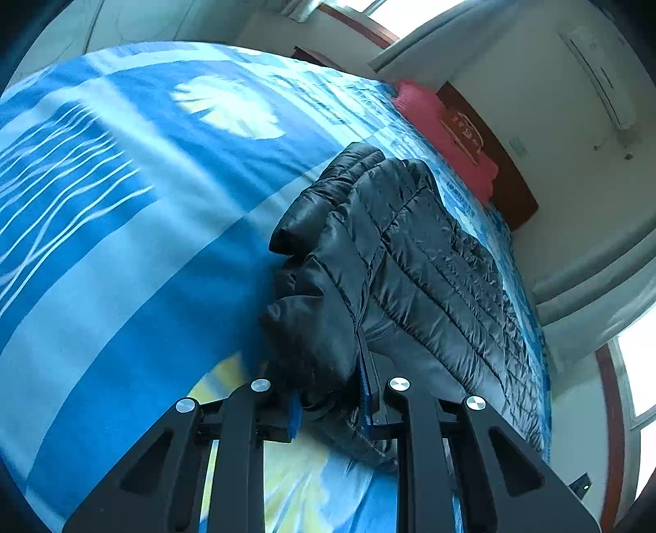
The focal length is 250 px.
Find which of the blue patterned bed at (x=124, y=212) and the spot at (x=372, y=114) lies farther from the camera.

spot at (x=372, y=114)

The spot at (x=277, y=407) is it farther from camera than the spot at (x=536, y=322)? (Y/N)

N

How do the spot at (x=177, y=124) and the spot at (x=491, y=110) compare, which is closer to the camera?

spot at (x=177, y=124)

Can you tell how far the spot at (x=418, y=117) is from the camera? (in m) Number only.

1.027

Let me check the distance from the spot at (x=491, y=110) to the blue patterned bed at (x=124, y=212). (in m) Number only.

1.842

is the camera less than 2 m away from the spot at (x=465, y=85)
(Y/N)

Y

How far is the spot at (x=277, y=407) to the spot at (x=418, y=117)? (in m) Number only.

1.344

